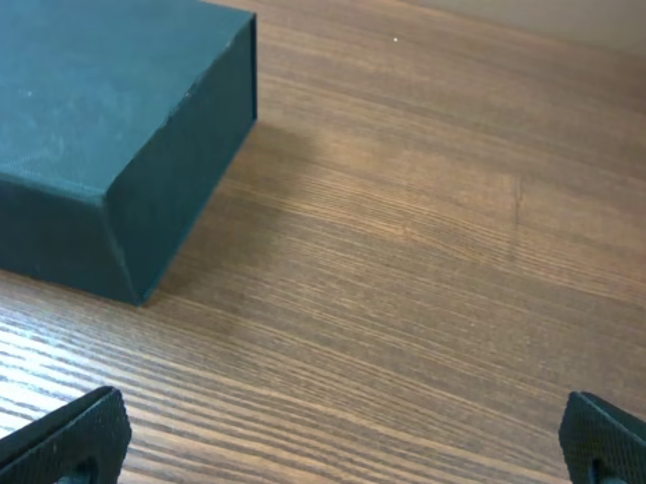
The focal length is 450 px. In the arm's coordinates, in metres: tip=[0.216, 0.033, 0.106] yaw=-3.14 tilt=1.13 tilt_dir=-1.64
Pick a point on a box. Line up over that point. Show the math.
Box: pixel (83, 97)
Where the gripper would land: below the image
Gap right in the image ≈ -0.122 m
Gap up in the image ≈ 0.156 m
Image right, in the arm's axes = (cos(yaw), sin(yaw)) = (cos(-3.14), sin(-3.14)) = (-1.000, -0.002)
Image up, in the arm's axes = (-sin(yaw), cos(yaw)) = (0.002, -1.000)
Move = gap right × image right + gap up × image up = -0.122 × (-1.000, -0.002) + 0.156 × (0.002, -1.000) = (0.122, -0.156) m
Target = tip + move = (0.216, 0.033) + (0.122, -0.156) = (0.338, -0.123) m
Length of the move = √(0.122² + (-0.156)²) = 0.198 m
Lined up before moving (within 0.02 m)? 0.198 ≥ 0.02, so no
